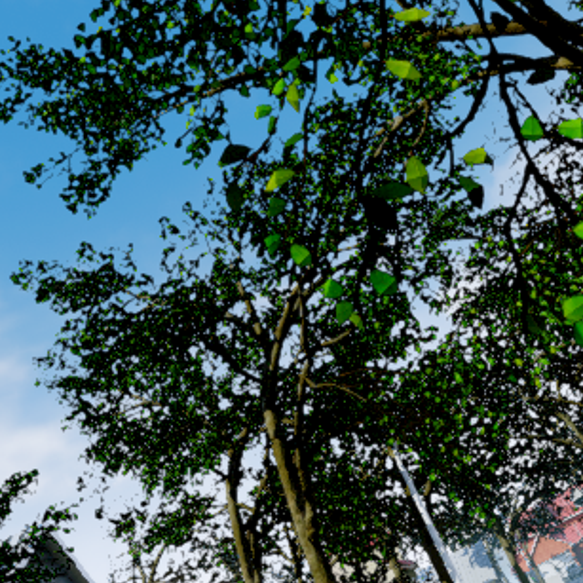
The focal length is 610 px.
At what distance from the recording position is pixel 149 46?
582cm

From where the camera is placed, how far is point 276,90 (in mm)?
2641

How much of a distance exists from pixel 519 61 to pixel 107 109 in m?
8.65

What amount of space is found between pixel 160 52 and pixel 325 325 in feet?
39.7

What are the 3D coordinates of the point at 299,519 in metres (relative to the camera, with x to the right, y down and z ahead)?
(0.10, 5.08, 15.51)

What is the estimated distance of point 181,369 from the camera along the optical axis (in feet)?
50.2

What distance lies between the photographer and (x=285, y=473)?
15.8m

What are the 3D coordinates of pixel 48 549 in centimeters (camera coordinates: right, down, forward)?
(-520, 526, 1381)

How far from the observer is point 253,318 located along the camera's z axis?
18453mm

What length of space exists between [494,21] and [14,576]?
29.0 ft

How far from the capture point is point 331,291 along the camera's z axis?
7.42ft

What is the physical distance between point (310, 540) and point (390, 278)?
1422cm

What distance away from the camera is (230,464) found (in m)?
24.5

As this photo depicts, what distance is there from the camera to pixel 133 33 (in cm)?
537

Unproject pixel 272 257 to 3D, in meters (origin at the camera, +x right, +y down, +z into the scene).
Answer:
(-0.37, -0.70, 10.73)

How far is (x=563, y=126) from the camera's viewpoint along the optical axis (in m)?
2.39
